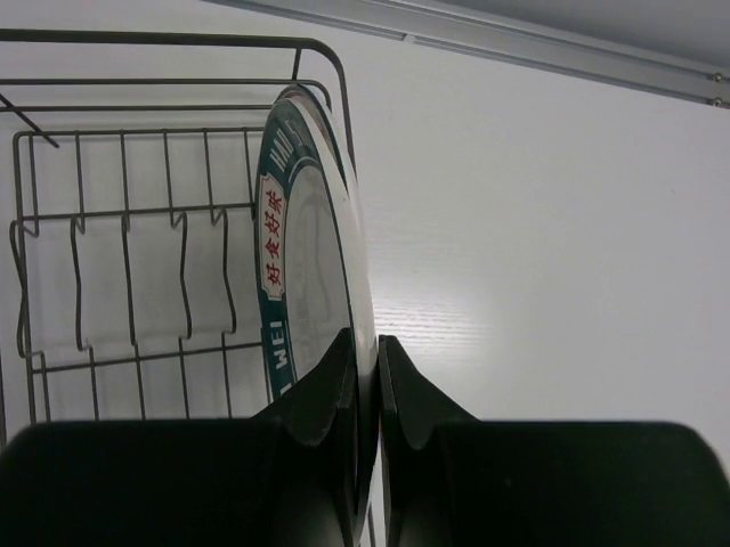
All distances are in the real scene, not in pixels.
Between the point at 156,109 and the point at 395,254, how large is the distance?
22.9 centimetres

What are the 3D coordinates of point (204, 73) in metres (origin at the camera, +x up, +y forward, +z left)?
(0.171, 0.370, 0.140)

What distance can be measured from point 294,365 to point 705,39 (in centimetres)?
55.8

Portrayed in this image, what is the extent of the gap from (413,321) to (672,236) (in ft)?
0.986

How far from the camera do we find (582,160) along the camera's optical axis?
17.68 inches

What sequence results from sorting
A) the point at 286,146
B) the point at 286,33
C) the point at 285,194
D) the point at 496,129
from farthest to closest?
the point at 496,129 → the point at 286,33 → the point at 285,194 → the point at 286,146

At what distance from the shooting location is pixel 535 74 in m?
0.443

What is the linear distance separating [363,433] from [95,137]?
0.356 metres

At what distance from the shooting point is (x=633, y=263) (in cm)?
45.4

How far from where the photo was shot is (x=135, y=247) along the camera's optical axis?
0.350 m

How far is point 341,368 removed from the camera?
110 mm

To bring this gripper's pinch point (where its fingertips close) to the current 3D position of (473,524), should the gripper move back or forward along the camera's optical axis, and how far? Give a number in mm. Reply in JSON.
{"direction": "back", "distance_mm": 114}

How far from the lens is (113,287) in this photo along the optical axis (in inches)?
13.57

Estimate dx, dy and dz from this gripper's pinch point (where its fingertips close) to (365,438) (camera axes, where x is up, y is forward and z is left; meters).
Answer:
(-0.017, -0.042, -0.001)

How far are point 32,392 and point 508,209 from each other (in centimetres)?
42.1

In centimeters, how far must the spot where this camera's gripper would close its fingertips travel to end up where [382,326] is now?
24.2

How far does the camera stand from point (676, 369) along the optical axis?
18.03 inches

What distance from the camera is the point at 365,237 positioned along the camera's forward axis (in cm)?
39.3

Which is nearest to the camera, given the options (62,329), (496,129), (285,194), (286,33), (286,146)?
(286,146)

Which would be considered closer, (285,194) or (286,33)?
(285,194)

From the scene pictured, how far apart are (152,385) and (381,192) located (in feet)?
0.807

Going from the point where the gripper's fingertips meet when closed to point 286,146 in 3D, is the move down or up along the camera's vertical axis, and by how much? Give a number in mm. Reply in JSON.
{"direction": "up", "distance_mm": 80}

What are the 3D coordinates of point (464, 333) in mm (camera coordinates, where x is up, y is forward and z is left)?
(-49, 407, -83)

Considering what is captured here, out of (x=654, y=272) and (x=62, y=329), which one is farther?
(x=654, y=272)

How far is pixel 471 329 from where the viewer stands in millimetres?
408

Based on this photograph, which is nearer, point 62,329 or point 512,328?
point 62,329

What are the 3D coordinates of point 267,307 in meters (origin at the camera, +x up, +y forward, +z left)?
(-0.018, 0.281, 0.066)
